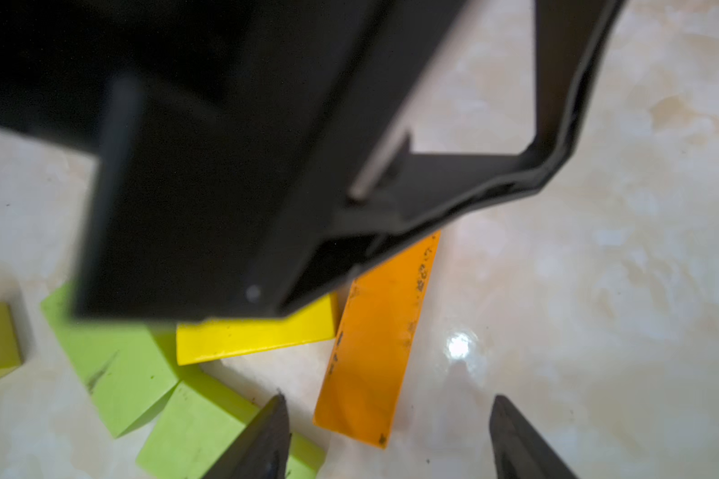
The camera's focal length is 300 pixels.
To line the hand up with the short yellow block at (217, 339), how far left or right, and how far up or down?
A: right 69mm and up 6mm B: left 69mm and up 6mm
B
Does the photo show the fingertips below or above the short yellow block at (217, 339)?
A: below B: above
A
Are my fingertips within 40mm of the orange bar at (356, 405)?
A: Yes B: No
A
